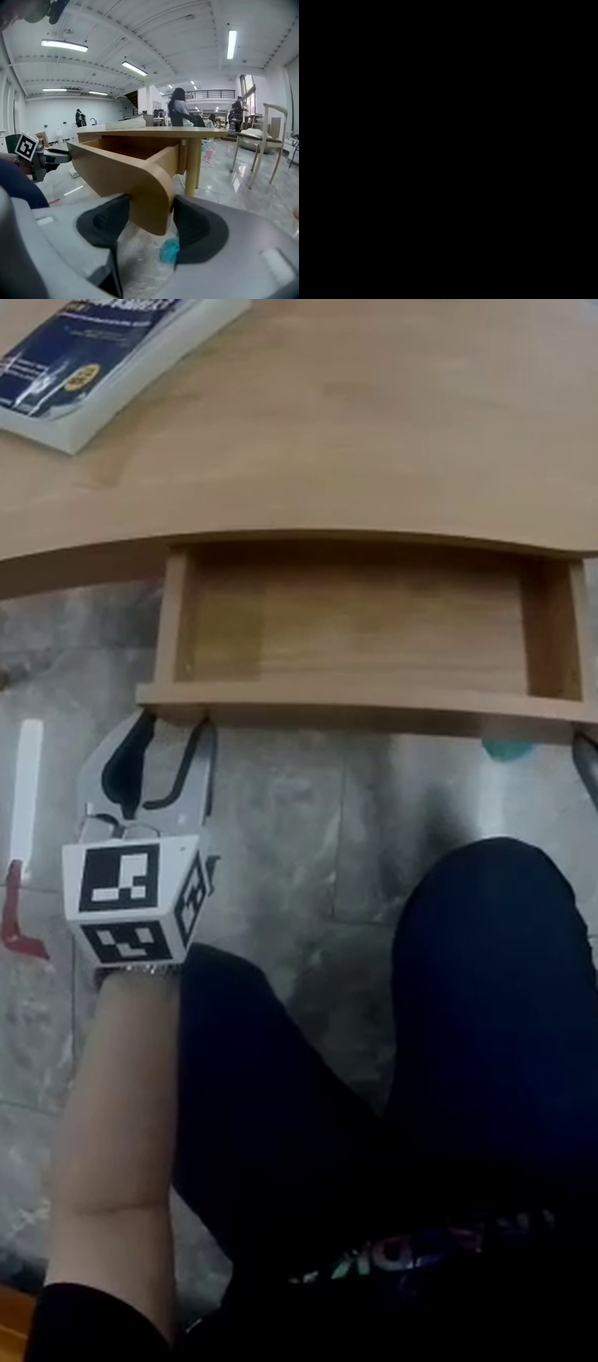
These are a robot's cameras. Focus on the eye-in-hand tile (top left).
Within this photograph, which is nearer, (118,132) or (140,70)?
(118,132)

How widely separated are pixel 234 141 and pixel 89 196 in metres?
3.860

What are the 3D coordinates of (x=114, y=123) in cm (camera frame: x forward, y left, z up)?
(51.7, 20.6, 15.5)

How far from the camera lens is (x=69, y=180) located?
766 mm

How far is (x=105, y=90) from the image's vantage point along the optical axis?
4.544 metres

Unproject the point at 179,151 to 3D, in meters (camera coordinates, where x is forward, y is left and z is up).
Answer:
(0.250, -0.083, -0.007)

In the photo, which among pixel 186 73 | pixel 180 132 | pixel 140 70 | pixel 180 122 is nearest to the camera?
pixel 180 132

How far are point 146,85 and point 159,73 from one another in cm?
108.5

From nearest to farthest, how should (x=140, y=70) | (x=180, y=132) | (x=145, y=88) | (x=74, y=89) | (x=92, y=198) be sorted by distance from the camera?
1. (x=180, y=132)
2. (x=92, y=198)
3. (x=140, y=70)
4. (x=74, y=89)
5. (x=145, y=88)

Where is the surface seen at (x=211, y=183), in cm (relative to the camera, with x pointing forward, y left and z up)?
(67.0, -53.5, -29.3)

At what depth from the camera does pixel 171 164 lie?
0.210 meters

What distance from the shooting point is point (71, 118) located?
4200mm

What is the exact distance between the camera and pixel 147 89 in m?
4.455

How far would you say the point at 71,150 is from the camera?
245 millimetres

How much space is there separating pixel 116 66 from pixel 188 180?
4.490 m

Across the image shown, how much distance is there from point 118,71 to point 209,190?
484.0cm

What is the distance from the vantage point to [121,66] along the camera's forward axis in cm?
282.1

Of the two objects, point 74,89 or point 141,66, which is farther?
point 74,89

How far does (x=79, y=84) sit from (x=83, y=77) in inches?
22.65

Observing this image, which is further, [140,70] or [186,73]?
[186,73]

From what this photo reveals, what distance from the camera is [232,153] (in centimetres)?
135.4

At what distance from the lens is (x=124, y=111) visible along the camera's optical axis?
19.498 feet

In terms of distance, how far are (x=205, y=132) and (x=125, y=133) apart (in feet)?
0.724
